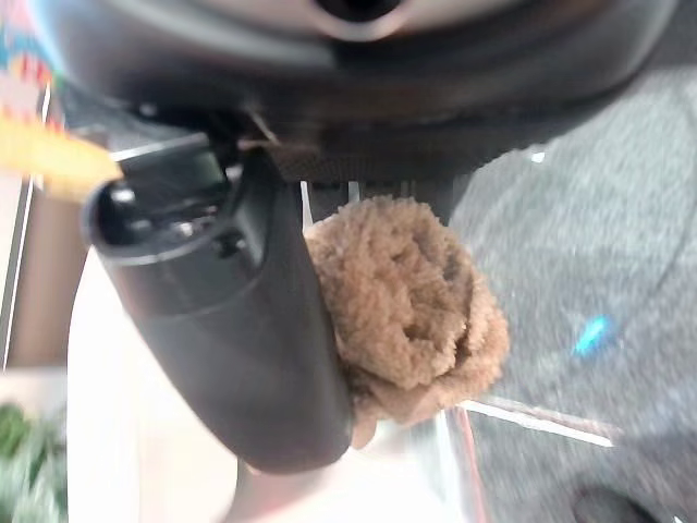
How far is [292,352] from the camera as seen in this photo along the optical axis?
7.4cm

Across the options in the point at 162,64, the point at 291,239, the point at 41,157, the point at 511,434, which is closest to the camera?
the point at 162,64

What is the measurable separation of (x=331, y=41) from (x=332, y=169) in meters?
0.032

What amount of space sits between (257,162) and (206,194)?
0.036 ft

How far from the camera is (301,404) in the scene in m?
0.083

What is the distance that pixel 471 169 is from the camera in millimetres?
71

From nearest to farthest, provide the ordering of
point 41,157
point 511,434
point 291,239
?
1. point 291,239
2. point 41,157
3. point 511,434

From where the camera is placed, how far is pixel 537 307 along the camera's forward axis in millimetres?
565

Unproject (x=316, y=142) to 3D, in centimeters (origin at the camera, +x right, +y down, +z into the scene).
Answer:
(-0.6, -2.4, 6.0)

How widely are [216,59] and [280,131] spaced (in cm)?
1.5

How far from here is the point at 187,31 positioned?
41 mm

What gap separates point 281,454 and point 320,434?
0.043 feet

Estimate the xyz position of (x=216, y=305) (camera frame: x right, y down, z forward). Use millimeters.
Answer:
(-24, 6, 60)

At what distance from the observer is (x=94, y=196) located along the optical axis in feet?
0.196

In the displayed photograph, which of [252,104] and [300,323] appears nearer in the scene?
[252,104]

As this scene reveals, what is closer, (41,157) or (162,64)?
(162,64)

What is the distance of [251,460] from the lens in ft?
0.301

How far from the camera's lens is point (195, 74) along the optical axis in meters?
0.046

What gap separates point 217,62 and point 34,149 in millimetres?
107

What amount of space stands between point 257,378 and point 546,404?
594 millimetres

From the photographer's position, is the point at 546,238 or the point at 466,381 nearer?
the point at 466,381

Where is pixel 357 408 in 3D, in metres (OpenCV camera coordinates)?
(0.003, 0.038, 0.090)

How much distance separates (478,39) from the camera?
1.58 inches
